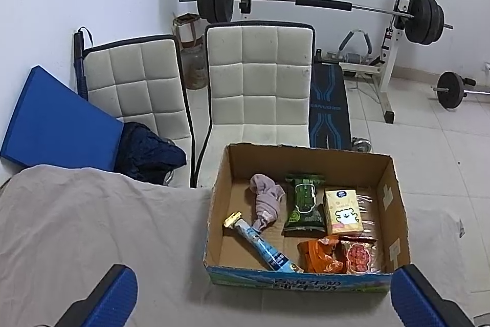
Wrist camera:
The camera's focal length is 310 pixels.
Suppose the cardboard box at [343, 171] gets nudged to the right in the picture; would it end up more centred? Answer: No
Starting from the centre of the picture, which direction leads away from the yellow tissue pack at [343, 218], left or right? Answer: Left
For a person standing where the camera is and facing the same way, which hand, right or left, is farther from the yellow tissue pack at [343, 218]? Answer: Left
